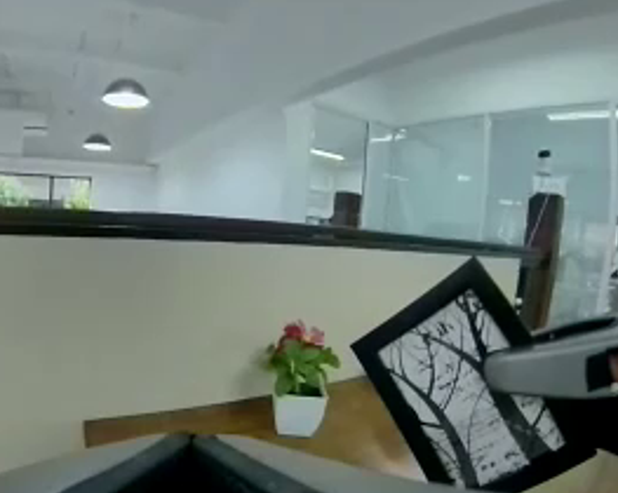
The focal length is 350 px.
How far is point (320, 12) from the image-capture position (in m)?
2.809

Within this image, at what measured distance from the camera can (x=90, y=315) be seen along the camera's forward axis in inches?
14.67

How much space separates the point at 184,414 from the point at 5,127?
19.149ft

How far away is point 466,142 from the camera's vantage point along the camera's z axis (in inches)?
155.38

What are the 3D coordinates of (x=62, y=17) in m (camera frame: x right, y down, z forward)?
(-2.583, -2.753, 2.990)

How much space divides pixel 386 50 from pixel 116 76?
3750 mm

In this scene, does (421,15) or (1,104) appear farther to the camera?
(1,104)

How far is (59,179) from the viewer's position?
4351 millimetres

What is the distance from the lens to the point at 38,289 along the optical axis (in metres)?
0.329

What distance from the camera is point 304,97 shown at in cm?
326.1

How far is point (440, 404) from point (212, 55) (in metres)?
4.613

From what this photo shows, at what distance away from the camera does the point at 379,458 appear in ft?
1.460

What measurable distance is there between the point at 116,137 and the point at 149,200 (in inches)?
48.62

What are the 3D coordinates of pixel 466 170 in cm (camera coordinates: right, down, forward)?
(171.8, -81.1, 393.8)

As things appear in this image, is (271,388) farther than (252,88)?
No

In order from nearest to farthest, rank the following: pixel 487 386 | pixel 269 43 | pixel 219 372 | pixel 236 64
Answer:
1. pixel 487 386
2. pixel 219 372
3. pixel 269 43
4. pixel 236 64

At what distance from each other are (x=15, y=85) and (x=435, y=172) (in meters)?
5.786

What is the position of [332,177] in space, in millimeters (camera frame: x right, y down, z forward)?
(284, -799, 4219)

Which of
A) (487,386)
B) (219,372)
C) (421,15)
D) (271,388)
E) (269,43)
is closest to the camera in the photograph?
(487,386)

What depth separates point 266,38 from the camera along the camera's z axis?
3.301 meters

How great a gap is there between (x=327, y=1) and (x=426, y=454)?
331.4 centimetres

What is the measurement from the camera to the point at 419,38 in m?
2.246

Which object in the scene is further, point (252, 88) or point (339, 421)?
point (252, 88)
